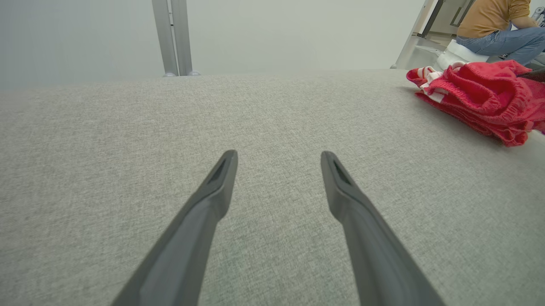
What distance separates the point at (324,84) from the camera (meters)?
0.344

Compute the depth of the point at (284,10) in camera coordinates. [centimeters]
62.6

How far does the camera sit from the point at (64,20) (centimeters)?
42.4

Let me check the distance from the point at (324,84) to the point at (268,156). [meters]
0.213

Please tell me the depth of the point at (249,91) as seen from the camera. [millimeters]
282

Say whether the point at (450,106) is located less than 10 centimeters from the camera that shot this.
no

